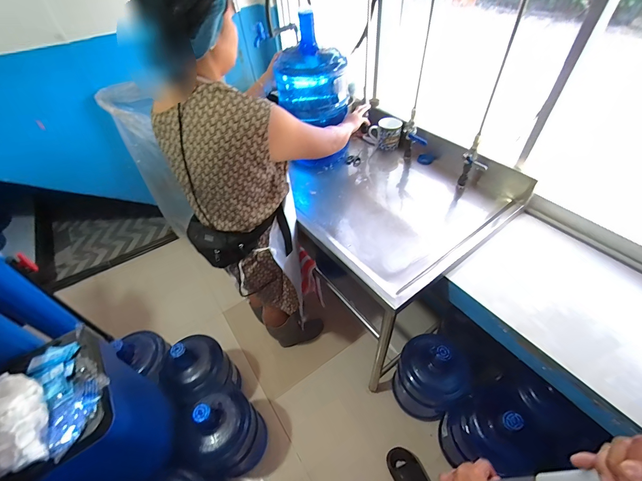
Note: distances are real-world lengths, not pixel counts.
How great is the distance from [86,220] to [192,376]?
1.870 metres

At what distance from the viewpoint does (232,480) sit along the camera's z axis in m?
1.192

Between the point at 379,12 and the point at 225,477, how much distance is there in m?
1.913

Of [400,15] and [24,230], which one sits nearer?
[400,15]

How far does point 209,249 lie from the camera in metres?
0.877

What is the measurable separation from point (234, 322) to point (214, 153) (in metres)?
1.284

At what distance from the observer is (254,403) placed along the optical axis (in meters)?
1.446

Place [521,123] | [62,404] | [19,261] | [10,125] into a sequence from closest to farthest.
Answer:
[62,404] → [521,123] → [19,261] → [10,125]

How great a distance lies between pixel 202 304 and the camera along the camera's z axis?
1.840m

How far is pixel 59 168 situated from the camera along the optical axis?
61.32 inches

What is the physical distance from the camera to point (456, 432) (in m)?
1.072

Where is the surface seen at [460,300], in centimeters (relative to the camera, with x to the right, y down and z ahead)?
(39.4, 16.9, 84.4)

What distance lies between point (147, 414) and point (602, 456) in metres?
1.129

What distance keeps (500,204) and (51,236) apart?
2.748m

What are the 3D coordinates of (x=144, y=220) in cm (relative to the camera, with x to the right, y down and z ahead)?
(-134.6, -14.9, 227.9)

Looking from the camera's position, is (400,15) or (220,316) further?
(220,316)

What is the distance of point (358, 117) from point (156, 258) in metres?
1.420

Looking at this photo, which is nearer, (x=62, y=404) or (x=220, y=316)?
(x=62, y=404)

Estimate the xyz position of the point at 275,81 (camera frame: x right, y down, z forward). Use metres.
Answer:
(-0.160, -0.558, 1.050)

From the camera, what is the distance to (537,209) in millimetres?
960

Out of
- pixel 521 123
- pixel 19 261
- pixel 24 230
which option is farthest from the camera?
pixel 24 230

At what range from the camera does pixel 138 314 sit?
1.822m

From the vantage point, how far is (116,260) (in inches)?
76.85
